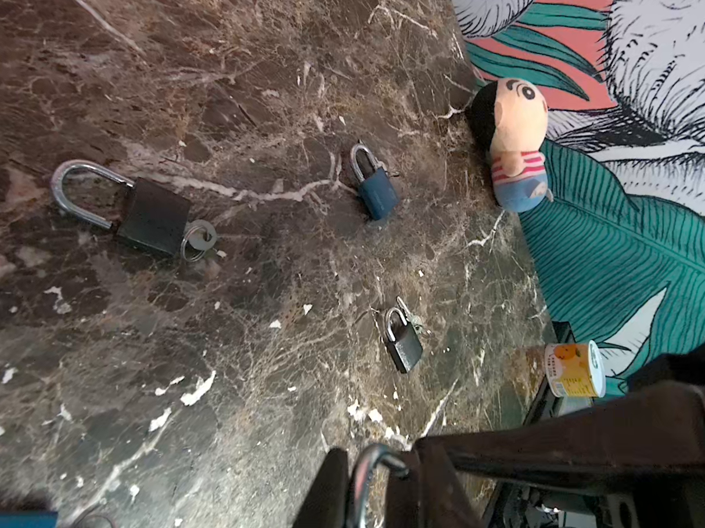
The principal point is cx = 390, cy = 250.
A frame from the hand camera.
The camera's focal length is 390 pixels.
**in camera coordinates (x right, y down, z forward), what is the position of the shackle? use cm.**
-0.5, 5.2, 8.2

